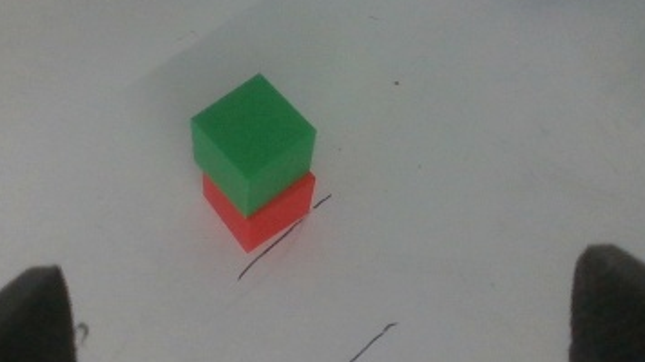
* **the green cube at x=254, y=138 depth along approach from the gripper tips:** 291 mm
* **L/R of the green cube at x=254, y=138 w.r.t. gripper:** left
